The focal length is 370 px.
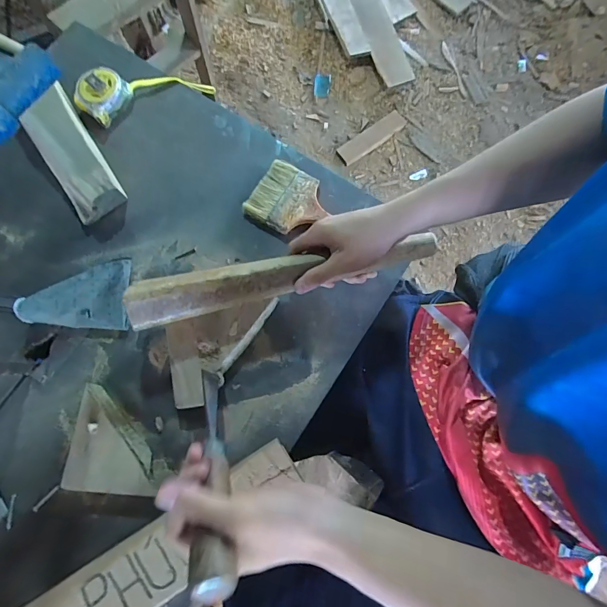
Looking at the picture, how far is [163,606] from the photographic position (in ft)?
1.213

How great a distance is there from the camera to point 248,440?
0.435 metres

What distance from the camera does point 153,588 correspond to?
0.374 meters

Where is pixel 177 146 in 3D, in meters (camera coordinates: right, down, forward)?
(-0.185, -0.230, 0.540)

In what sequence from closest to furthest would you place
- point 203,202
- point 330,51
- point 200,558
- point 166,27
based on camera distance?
point 200,558
point 203,202
point 166,27
point 330,51

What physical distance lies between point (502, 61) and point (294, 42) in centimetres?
86.0

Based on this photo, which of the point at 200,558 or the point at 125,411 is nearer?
the point at 200,558

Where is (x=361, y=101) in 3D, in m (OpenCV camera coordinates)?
(0.238, -0.821, 1.499)

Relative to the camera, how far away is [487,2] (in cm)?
158.3

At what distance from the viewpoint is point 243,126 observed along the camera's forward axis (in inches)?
21.34

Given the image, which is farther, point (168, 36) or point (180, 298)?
point (168, 36)

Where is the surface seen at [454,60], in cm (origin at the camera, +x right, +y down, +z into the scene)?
(62.2, -100.1, 152.0)

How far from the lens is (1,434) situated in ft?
1.439

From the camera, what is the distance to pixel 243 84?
5.038 ft

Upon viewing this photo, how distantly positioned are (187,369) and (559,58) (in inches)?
72.93

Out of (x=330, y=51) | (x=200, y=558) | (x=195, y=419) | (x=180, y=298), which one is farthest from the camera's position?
(x=330, y=51)

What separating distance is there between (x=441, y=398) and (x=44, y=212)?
574 millimetres

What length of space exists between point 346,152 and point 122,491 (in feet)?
4.363

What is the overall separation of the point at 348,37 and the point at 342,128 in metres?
0.405

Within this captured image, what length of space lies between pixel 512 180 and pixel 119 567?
554 mm

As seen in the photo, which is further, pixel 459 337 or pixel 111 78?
pixel 111 78

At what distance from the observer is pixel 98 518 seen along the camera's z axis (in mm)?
425

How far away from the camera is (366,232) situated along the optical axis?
0.393 metres
